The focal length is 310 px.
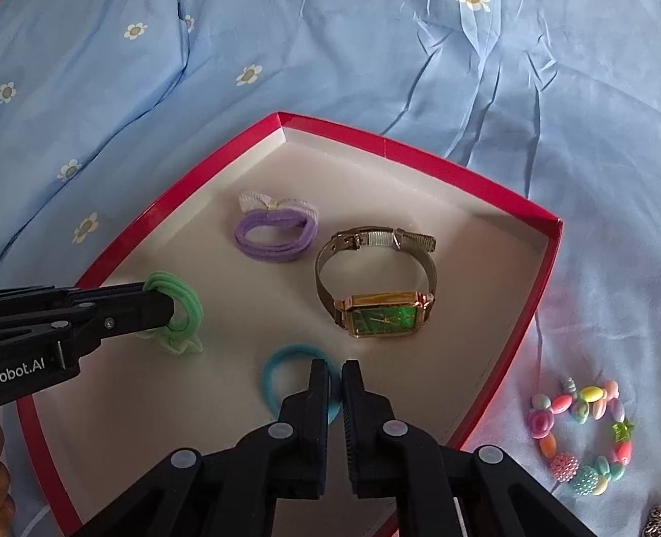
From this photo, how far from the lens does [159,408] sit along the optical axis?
0.13 meters

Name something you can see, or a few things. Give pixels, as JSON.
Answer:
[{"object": "gold square-faced wristwatch", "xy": [379, 290]}, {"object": "teal elastic hair tie", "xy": [287, 376]}]

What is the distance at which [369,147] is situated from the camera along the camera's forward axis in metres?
0.19

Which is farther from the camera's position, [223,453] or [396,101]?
[396,101]

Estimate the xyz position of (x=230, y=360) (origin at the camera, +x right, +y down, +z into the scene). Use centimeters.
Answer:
(-4.9, 4.4, 14.2)

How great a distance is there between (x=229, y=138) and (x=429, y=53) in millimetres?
240

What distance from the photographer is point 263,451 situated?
0.07 m

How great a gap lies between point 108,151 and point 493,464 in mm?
578

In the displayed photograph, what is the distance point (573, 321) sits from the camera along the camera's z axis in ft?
0.42

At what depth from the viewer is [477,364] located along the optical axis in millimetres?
119

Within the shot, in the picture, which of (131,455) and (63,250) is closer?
(131,455)

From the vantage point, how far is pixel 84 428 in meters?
0.12

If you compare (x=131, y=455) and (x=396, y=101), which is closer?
(x=131, y=455)

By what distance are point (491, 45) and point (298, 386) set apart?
14.48 inches

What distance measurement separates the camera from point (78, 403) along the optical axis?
0.437ft

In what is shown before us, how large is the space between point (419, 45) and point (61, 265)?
464 millimetres

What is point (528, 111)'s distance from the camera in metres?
0.23

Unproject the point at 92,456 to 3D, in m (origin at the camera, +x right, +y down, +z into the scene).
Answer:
(-0.135, 0.103, 0.114)
